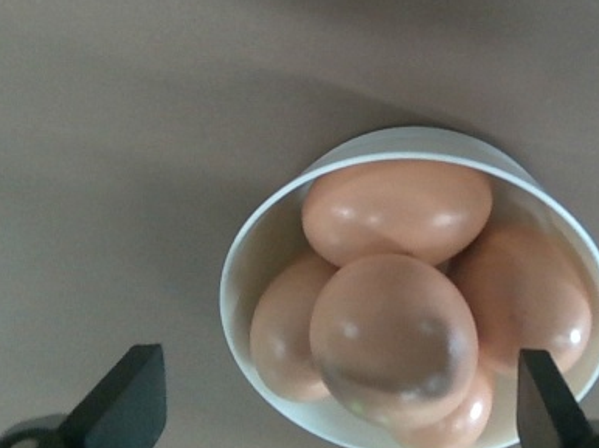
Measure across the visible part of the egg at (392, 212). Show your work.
Actual size ~ 5.5 cm
Edge pixels: (303, 212), (489, 212)
Size in the image = 489 - 303 = 186 px
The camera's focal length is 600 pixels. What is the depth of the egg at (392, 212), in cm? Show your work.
Depth = focal length * actual size / size in the image = 600 * 5.5 / 186 = 17.7 cm
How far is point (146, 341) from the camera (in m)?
0.250
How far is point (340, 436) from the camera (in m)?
0.203
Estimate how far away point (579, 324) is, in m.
0.174
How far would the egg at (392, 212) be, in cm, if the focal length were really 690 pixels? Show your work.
Depth = focal length * actual size / size in the image = 690 * 5.5 / 186 = 20.4 cm
